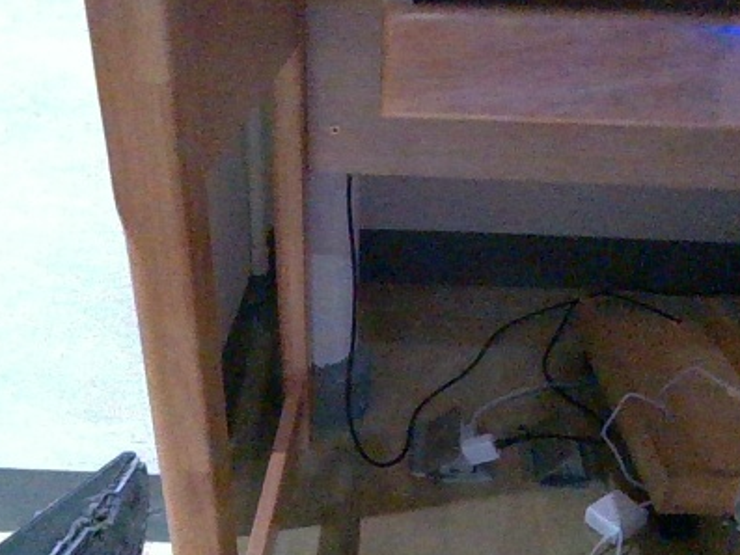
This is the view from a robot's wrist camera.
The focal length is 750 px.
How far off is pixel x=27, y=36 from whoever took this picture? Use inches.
Estimated at 24.7 inches.
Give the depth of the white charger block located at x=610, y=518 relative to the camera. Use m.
Estimated at 0.952 meters.
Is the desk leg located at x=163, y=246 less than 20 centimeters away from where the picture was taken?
No.
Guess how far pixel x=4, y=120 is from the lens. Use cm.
Around 66.0 centimeters.
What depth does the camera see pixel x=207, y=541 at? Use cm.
That's 49.9 centimeters.
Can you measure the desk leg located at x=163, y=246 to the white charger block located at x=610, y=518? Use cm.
Somewhere around 77.7 centimeters.
